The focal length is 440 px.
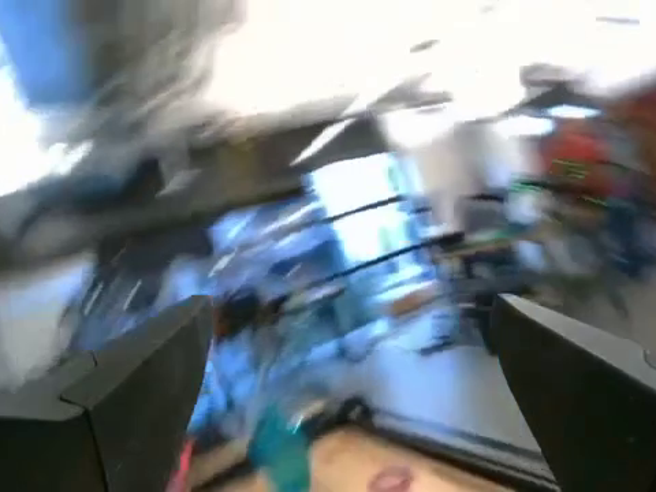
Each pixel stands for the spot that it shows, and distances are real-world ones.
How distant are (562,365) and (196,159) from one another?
13.180 ft

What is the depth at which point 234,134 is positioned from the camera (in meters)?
3.946

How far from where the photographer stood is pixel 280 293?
12.944 feet

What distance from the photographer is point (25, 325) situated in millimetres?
3212

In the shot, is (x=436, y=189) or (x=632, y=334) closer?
(x=632, y=334)

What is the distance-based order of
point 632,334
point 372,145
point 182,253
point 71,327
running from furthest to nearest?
point 372,145 → point 182,253 → point 71,327 → point 632,334

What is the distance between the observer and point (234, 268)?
3.873m

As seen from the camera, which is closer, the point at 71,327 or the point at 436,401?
the point at 436,401

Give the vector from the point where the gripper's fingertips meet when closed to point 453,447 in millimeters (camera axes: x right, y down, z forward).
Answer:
(151, 239, 458)

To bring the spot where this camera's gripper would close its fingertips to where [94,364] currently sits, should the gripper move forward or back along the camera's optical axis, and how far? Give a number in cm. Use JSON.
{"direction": "back", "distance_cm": 4.2}

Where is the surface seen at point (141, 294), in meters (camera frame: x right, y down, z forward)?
(-1.531, 0.396, 3.602)

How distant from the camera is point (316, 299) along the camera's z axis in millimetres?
3980

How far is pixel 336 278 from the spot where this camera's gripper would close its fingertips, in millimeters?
3902

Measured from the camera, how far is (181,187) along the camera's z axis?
378.9cm

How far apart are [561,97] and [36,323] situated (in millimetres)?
4408

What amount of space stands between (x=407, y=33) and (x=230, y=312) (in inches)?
110.55

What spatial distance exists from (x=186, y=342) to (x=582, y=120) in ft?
13.276

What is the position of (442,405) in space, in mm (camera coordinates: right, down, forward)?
(701, 979, 2747)

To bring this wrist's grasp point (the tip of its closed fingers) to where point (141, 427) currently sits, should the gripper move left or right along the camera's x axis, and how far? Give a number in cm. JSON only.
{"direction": "left", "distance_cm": 3.8}

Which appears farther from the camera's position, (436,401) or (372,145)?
(372,145)

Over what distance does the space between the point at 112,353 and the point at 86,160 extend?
4.053 metres

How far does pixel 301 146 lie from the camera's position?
407.2 centimetres

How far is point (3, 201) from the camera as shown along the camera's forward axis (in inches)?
128.50

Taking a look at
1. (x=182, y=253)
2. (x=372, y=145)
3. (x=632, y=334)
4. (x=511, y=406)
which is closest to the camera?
(x=511, y=406)

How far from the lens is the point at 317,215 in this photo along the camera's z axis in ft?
13.238

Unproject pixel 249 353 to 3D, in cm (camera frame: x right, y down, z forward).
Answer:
(-67.9, 92.1, 381.4)
